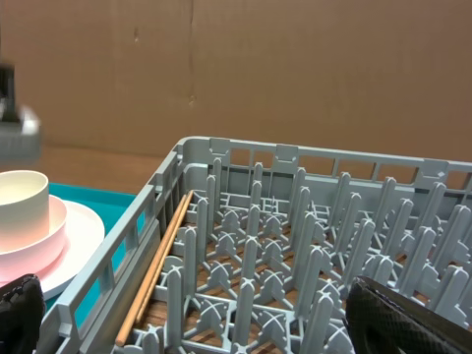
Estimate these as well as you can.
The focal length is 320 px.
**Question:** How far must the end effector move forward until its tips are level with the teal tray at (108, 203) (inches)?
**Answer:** 13.6

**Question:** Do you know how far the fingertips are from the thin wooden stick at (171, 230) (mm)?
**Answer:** 276

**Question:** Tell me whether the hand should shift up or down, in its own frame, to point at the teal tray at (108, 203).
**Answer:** down

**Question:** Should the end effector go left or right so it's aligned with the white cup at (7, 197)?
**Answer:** left

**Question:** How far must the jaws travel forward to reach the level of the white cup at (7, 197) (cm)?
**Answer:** 21.6

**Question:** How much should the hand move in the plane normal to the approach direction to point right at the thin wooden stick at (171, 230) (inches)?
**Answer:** 1.1 left and 5.5 down

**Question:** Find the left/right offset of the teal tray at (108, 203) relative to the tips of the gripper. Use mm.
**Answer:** 130 left

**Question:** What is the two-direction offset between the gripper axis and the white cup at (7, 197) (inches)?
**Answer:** 7.7 left and 3.4 down

